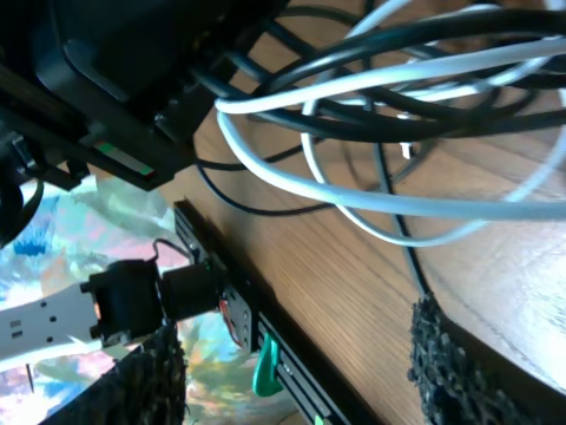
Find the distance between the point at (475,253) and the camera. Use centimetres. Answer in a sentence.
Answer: From where the picture was taken, the point at (475,253) is about 19.1 cm away.
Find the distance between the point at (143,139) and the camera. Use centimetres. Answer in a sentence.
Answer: From where the picture was taken, the point at (143,139) is about 12.1 cm away.
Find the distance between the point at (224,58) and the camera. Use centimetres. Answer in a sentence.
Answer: From where the picture was taken, the point at (224,58) is about 11.3 cm away.
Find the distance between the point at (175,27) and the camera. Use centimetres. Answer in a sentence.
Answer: From where the picture was taken, the point at (175,27) is about 9.7 cm away.
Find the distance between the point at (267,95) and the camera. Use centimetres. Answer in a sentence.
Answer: From where the picture was taken, the point at (267,95) is about 10.3 cm away.
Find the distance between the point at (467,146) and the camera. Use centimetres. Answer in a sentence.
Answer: From where the picture was taken, the point at (467,146) is about 18.4 cm away.
